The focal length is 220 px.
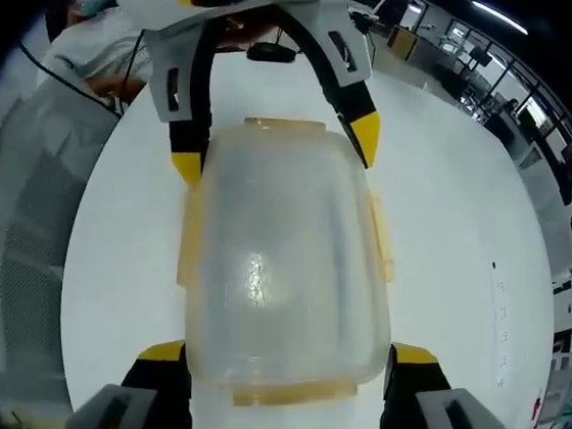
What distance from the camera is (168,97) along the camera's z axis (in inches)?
3.96

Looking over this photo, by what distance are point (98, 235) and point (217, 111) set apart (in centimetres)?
21.5

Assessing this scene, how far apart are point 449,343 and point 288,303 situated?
0.21 metres

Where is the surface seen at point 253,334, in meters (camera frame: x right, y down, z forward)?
(-0.018, 0.065, 0.103)

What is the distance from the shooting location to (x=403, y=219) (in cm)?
22.1

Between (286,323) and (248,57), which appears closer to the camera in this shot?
(286,323)

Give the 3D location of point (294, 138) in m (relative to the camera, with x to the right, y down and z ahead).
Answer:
(0.007, -0.059, 0.161)

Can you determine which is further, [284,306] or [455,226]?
[455,226]

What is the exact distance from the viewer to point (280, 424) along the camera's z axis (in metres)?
0.11

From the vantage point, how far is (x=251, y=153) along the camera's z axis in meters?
0.15

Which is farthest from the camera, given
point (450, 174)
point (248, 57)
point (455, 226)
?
point (248, 57)

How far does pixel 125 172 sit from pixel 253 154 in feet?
0.59

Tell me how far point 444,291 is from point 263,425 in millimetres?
233

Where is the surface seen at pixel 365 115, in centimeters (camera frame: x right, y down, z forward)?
(4.8, -6.1, 11.6)

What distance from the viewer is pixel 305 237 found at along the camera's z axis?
13.2cm

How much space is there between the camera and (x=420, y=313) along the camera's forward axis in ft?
0.56

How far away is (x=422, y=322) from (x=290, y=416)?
0.514 feet

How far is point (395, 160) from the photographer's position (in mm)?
264

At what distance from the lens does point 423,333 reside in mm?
162

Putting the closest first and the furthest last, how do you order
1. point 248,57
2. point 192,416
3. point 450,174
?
1. point 192,416
2. point 450,174
3. point 248,57

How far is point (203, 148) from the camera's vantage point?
131 mm

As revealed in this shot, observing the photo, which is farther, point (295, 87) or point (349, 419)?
point (295, 87)

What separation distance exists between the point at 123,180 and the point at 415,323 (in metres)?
0.36
